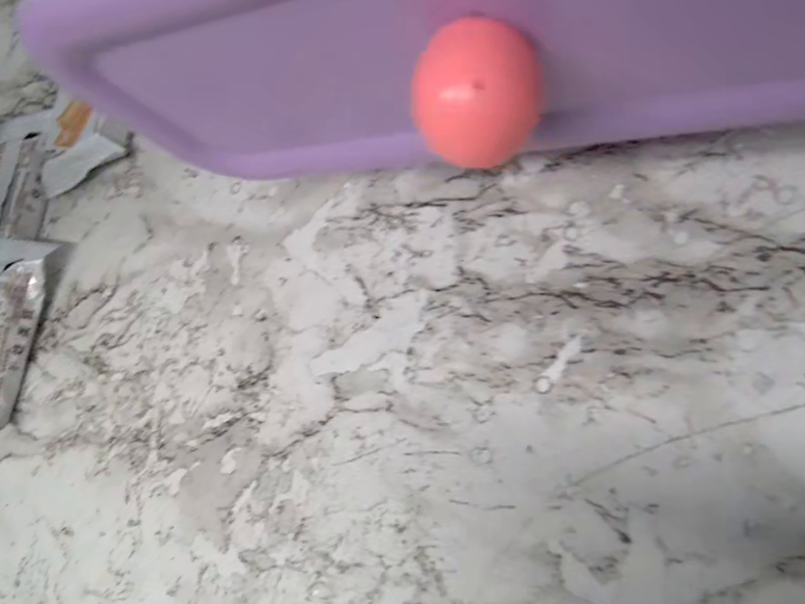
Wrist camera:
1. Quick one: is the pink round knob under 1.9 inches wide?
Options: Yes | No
Yes
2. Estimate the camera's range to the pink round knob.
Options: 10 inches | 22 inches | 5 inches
5 inches
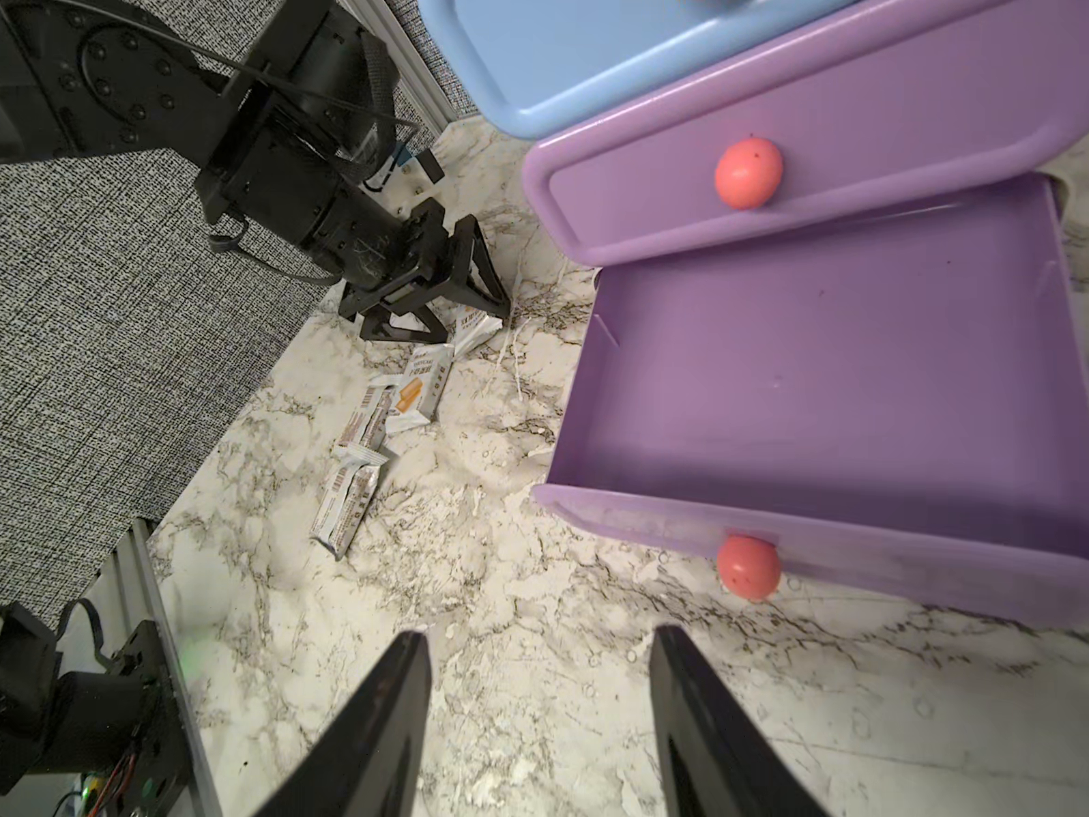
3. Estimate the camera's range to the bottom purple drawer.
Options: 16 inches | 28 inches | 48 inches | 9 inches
9 inches
